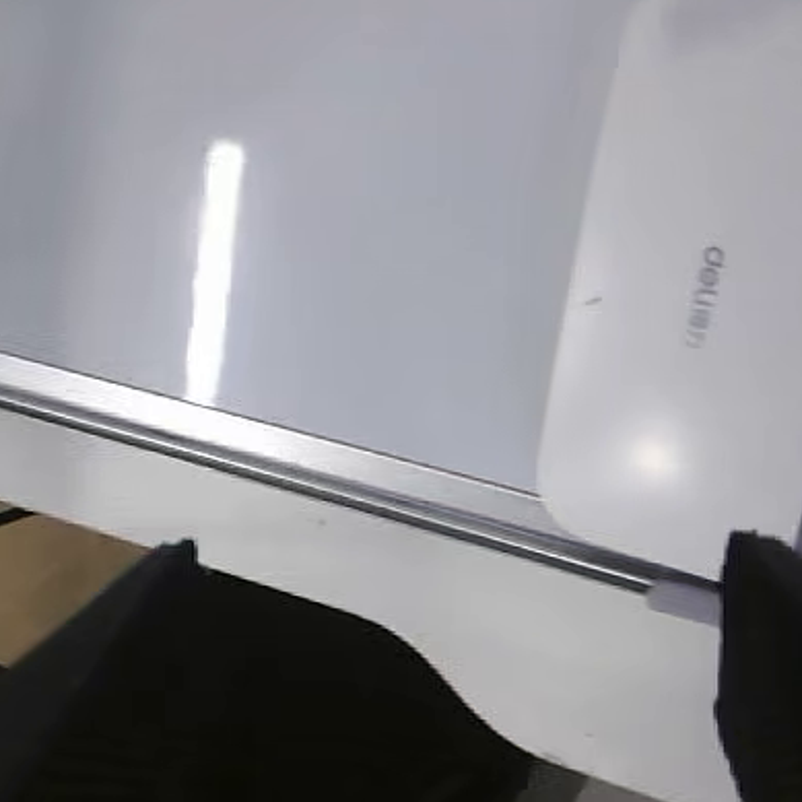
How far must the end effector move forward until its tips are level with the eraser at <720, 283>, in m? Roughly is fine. 0.11 m
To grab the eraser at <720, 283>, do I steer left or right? right
